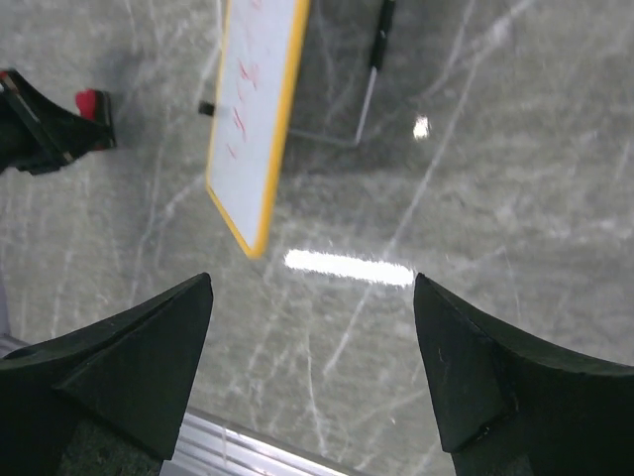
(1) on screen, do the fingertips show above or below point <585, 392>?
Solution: above
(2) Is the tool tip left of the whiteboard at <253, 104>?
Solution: no
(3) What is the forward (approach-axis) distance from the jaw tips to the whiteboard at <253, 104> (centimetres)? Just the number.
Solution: 15.0
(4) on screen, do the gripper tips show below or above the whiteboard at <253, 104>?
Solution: below
